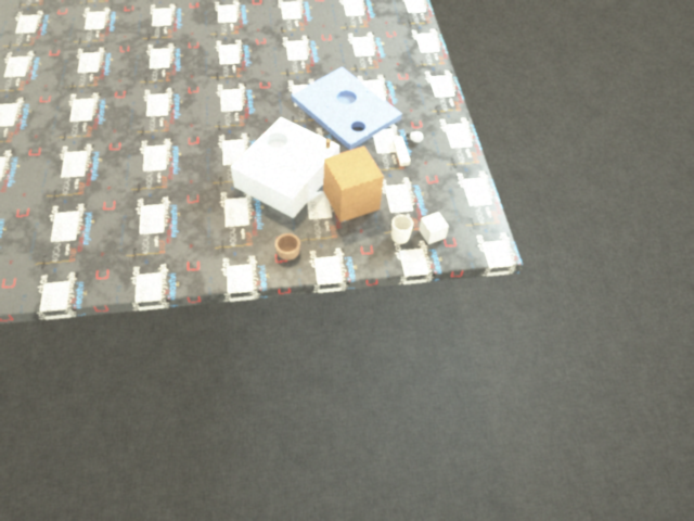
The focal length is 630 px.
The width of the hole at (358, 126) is 0.03 m.
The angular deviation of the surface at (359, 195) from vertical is 0 deg.
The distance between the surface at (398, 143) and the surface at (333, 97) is 0.18 m.
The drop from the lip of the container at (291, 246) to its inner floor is 0.02 m.
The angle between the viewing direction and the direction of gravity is 35 deg.
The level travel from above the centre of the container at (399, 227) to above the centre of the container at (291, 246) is 0.20 m.
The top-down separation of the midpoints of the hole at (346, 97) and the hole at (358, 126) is 0.09 m.
